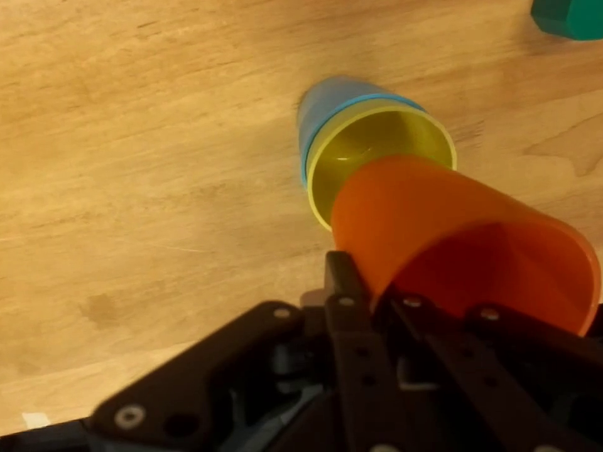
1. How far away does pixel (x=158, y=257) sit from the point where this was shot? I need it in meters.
0.363 meters
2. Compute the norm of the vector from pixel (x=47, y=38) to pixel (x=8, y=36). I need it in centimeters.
2.2 centimeters
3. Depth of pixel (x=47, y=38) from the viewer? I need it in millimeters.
269 millimeters
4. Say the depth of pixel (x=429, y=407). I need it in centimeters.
9.3 centimeters
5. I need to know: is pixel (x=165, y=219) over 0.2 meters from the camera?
yes
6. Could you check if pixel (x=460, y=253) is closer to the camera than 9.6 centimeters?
no
